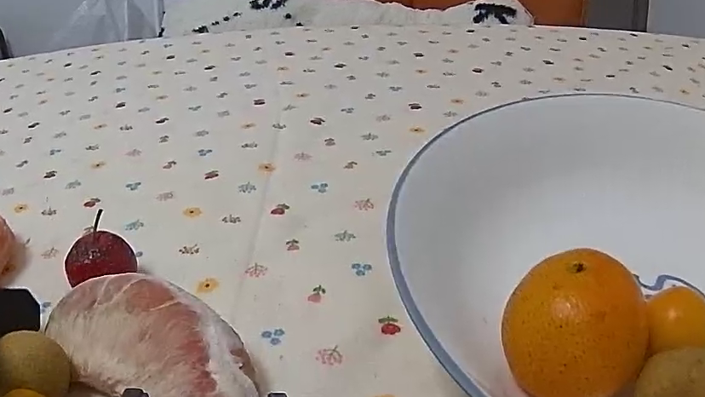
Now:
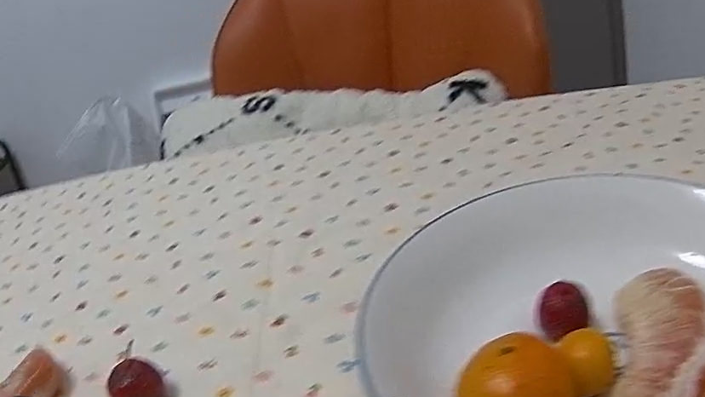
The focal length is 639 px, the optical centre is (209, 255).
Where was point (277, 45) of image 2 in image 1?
out of view
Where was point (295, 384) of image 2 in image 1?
[294, 284]
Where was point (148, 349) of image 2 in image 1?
[121, 226]
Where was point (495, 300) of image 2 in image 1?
[539, 216]
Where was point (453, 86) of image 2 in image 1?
[479, 8]
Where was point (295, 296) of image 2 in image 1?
[300, 185]
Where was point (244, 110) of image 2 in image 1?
[253, 5]
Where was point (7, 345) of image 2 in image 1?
out of view
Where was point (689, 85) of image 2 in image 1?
out of view
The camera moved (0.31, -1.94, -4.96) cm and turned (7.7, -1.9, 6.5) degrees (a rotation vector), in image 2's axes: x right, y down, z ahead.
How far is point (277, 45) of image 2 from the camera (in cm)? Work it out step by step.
Match in image 1: out of view, so can't triangulate
Depth ~ 84.8 cm
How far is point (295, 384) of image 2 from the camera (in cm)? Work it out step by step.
Match in image 1: (294, 284)
Lens distortion: small
With the camera's turn undone = (294, 284) rotated by (-7.7, 1.9, -6.5) degrees = (325, 360)
Disparity in x = 325 - 295 = 30 px
Pixels from centre = 325 - 209 = 116 px
Depth = (focal length * move right - pixels from centre * move ahead) / disparity = (639 * 0.31 - 116 * (-4.96)) / 30 = (198.09 - (-575.36)) / 30 = 773.45 / 30 = 25.8 cm
